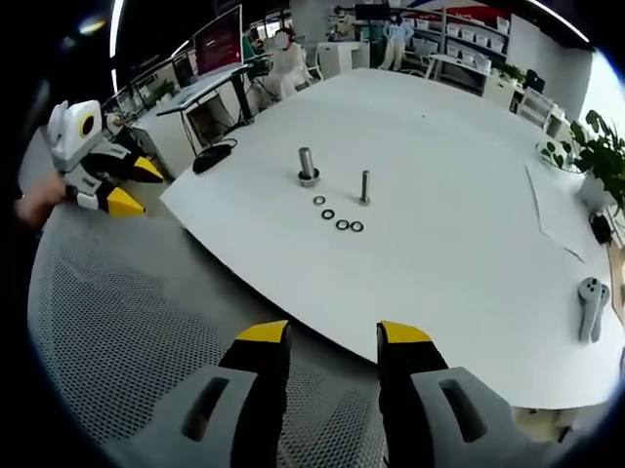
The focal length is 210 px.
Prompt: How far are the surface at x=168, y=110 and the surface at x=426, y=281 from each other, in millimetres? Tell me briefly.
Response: The distance separating the surface at x=168, y=110 and the surface at x=426, y=281 is roughly 829 millimetres.

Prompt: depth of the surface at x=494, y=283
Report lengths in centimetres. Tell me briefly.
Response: In this image, the depth of the surface at x=494, y=283 is roughly 21 centimetres.

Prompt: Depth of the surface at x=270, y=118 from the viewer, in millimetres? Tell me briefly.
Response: The distance between the lens and the surface at x=270, y=118 is 549 millimetres.

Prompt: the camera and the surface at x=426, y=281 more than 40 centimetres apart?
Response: Nope.

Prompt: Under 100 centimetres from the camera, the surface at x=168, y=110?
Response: Yep.

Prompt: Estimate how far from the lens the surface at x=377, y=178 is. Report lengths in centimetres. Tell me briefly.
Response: Measured from the camera, the surface at x=377, y=178 is 34 centimetres away.

